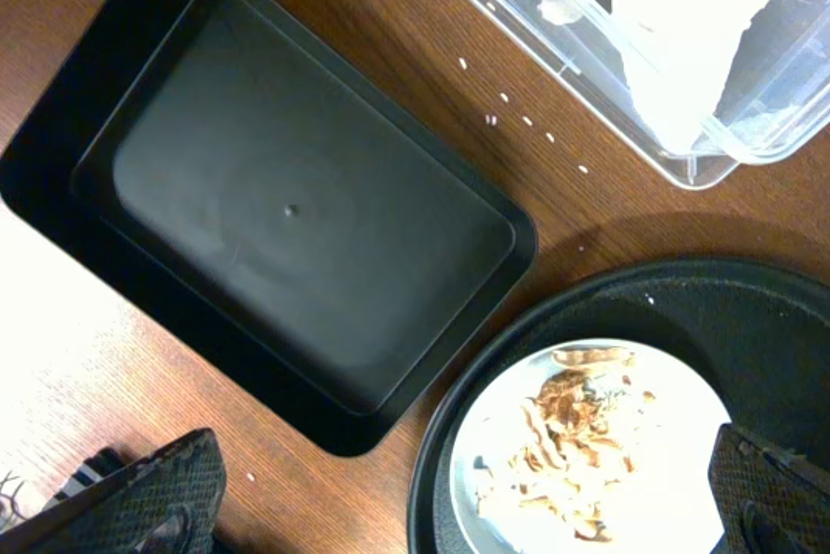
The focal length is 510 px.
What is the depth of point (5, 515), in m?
0.35
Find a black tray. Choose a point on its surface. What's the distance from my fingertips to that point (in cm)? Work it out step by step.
Where the fingertips would meet: pixel (466, 454), depth ≈ 9.5 cm
Black tray: pixel (216, 165), depth ≈ 32.2 cm
Forward = object depth - fingertip depth = 32.2 - 9.5 = 22.7 cm
Right of the fingertips ≈ -16.3 cm
Down from the fingertips ≈ -10.5 cm
Straight-line distance = sqrt(forward^2 + right^2 + down^2) = sqrt(22.7^2 + (-16.3)^2 + (-10.5)^2) = 29.9 cm
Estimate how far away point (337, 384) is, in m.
0.34
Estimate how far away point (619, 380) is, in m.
0.33
